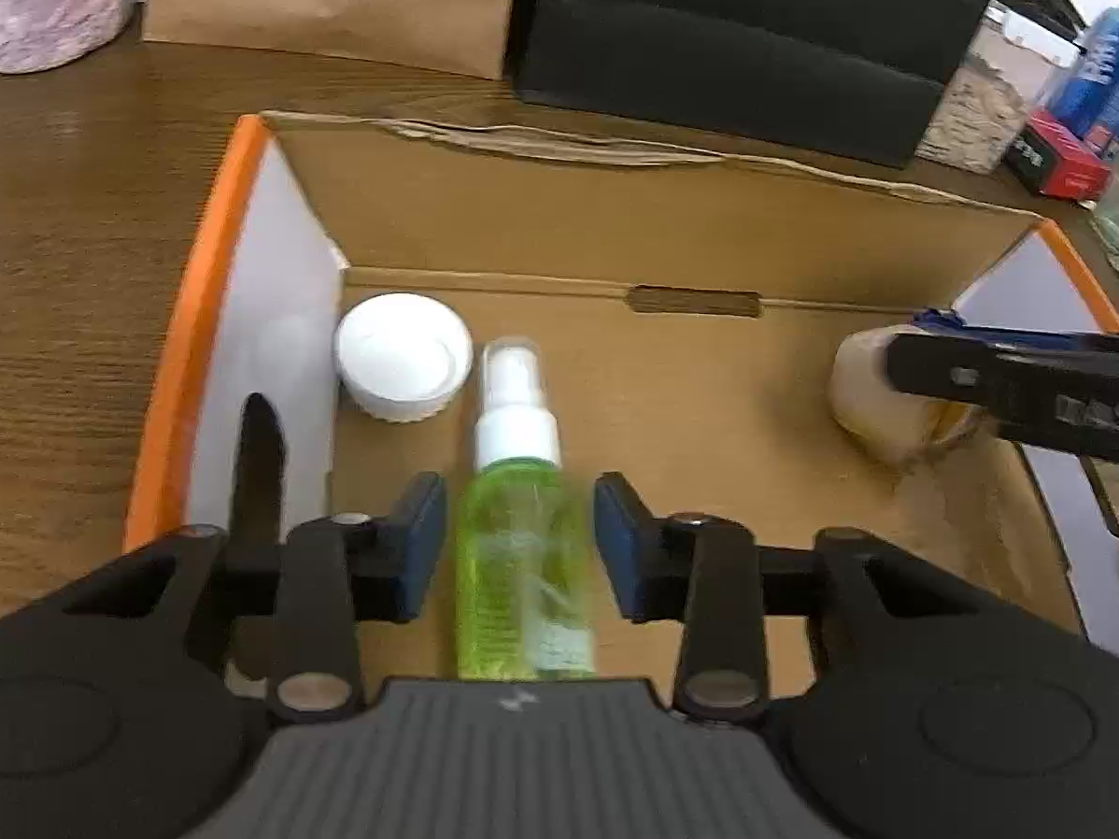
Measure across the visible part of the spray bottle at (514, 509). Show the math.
True span ≈ 2.9 cm
Endpoints: (460, 512), (574, 507)
Span in pixels = √((574 - 460)² + (512 - 507)²) = 114 px
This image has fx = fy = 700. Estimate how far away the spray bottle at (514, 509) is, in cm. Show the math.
Distance from the camera = focal length × true span / span in pixels = 700 × 2.9 / 114 = 17.8 cm
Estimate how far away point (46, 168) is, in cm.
25.6
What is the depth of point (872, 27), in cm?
32.2
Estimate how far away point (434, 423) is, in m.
0.21
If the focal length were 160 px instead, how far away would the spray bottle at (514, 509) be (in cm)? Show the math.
Distance from the camera = focal length × true span / span in pixels = 160 × 2.9 / 114 = 4.1 cm
